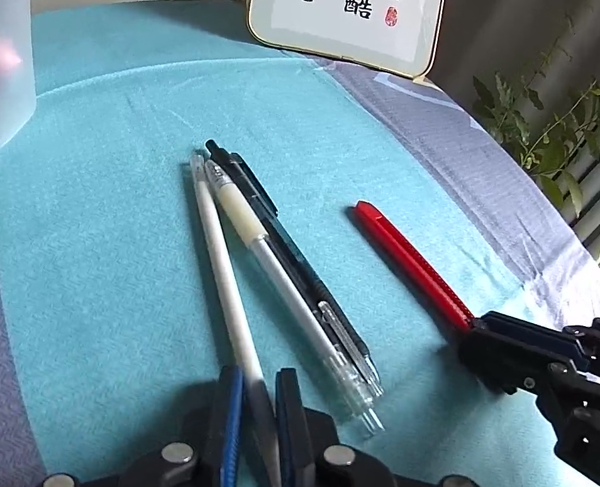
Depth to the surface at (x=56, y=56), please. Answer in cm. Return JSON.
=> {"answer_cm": 22.2}
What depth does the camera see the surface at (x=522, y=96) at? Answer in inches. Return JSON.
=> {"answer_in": 20.6}
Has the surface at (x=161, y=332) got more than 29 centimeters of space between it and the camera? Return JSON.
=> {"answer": false}
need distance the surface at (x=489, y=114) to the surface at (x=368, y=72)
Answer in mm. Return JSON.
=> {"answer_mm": 325}
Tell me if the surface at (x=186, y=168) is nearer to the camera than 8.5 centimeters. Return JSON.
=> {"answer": false}
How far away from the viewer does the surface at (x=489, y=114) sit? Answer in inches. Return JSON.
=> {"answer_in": 21.3}
